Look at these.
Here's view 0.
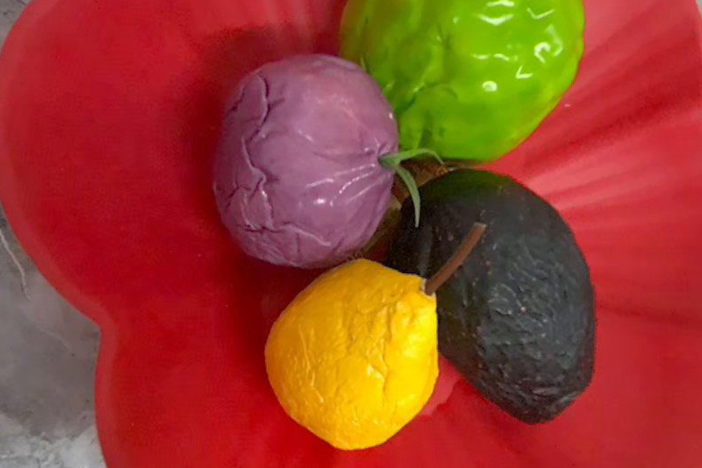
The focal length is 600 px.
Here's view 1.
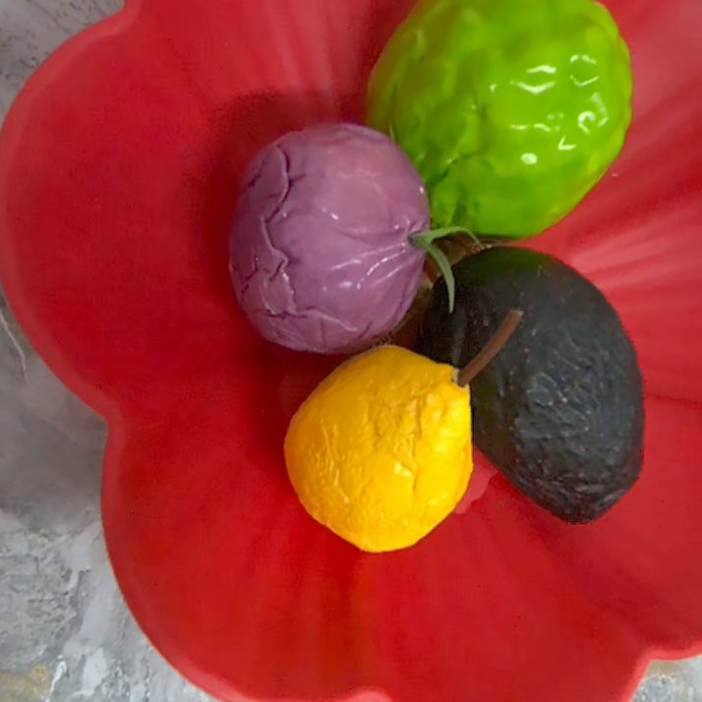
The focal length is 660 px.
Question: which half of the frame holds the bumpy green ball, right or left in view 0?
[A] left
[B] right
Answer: B

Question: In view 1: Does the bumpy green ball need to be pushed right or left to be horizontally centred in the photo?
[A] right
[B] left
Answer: B

